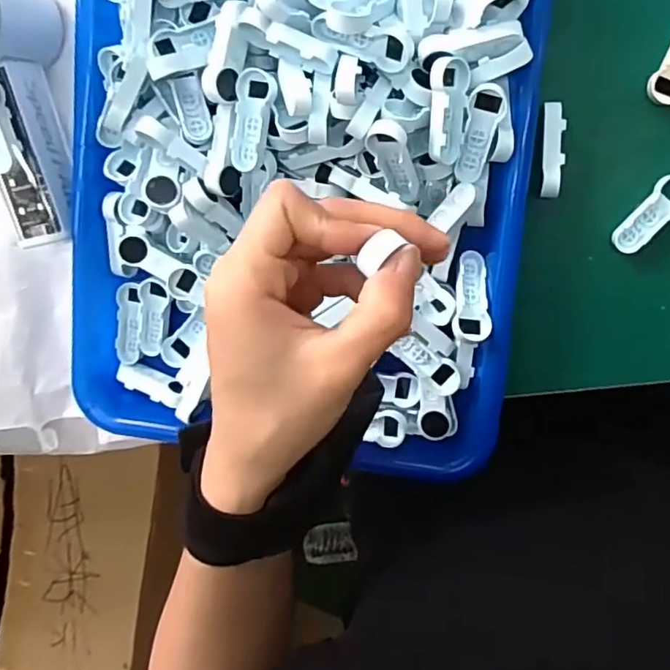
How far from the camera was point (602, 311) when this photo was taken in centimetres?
30.5

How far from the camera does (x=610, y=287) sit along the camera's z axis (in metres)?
0.300

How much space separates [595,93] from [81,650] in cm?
77.3

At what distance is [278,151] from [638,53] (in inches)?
7.90

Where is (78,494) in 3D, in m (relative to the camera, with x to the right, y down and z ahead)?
(-0.271, 0.160, 0.679)

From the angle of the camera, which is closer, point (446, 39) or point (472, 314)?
point (446, 39)

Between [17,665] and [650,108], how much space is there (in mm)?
877

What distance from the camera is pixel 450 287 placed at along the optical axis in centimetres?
30.5

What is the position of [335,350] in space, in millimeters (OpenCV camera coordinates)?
(1, 3, 194)

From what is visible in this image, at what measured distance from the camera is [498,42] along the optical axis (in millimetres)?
240

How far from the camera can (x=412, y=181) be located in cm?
27.3

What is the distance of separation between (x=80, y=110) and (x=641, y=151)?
30.7cm

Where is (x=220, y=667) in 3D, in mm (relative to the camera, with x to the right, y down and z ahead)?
(-47, 141, 284)

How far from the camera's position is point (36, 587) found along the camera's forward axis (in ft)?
2.388

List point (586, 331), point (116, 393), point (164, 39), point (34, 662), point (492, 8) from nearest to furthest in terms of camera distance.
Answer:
point (492, 8)
point (164, 39)
point (586, 331)
point (116, 393)
point (34, 662)

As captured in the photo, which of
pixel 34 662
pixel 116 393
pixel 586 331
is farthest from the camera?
pixel 34 662

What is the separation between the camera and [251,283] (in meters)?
0.188

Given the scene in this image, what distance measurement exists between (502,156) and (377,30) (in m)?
0.086

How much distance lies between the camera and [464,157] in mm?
272

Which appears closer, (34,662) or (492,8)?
(492,8)

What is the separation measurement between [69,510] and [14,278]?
0.404m

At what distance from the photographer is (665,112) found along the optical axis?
0.869 feet

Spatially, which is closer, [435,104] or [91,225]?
[435,104]
